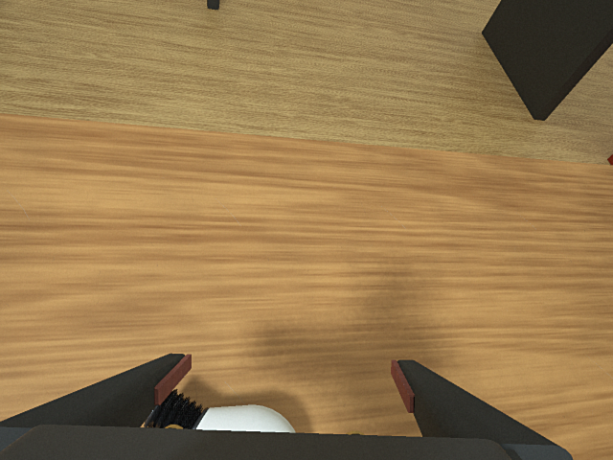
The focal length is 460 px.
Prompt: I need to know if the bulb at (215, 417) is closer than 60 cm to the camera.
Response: Yep

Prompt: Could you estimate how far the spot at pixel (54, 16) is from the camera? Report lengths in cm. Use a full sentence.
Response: The distance between the lens and the spot at pixel (54, 16) is 144.9 cm.

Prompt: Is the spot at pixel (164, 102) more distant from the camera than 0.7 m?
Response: Yep

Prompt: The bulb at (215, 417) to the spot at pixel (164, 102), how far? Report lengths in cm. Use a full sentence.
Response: The spot at pixel (164, 102) lies at a distance from the bulb at (215, 417) of about 126.9 cm.

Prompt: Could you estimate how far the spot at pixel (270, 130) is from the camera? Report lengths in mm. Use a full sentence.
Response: The camera sees the spot at pixel (270, 130) at a depth of 1405 mm.

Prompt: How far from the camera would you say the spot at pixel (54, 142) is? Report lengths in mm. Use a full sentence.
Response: Relative to the camera, the spot at pixel (54, 142) sits at a depth of 374 mm.

